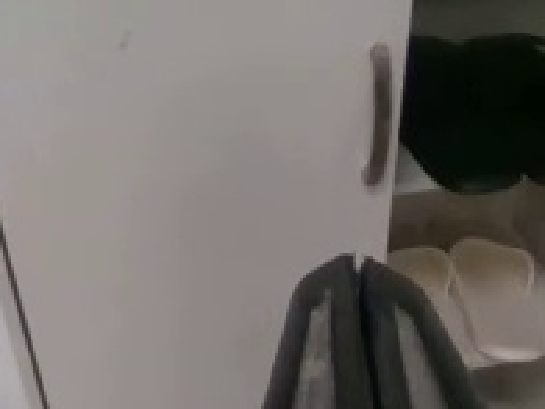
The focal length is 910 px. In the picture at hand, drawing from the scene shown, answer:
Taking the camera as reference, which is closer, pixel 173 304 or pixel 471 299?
pixel 173 304

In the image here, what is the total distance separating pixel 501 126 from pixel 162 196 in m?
0.339

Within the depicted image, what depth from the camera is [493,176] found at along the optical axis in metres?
0.747

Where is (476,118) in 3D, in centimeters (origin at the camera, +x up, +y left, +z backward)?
(7.3, -17.7, -80.6)

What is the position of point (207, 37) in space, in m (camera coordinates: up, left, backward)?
(0.095, 0.038, -0.545)

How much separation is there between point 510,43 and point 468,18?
8.7 centimetres

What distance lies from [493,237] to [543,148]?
29.0cm

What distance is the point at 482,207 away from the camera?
1.063 metres

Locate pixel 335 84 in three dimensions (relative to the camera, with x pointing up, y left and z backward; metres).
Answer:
(0.073, -0.039, -0.587)

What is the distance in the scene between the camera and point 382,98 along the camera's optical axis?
59.3 cm

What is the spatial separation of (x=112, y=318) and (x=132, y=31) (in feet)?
0.710

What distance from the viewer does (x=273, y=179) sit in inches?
24.33

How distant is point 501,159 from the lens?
766 mm

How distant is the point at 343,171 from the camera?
62.8 cm

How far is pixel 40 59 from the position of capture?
525mm

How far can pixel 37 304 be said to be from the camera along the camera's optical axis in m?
0.622

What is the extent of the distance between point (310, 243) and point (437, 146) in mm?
182

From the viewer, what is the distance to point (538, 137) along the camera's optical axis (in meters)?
0.789

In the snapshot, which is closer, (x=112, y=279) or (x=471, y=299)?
(x=112, y=279)

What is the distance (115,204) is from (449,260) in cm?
47.4
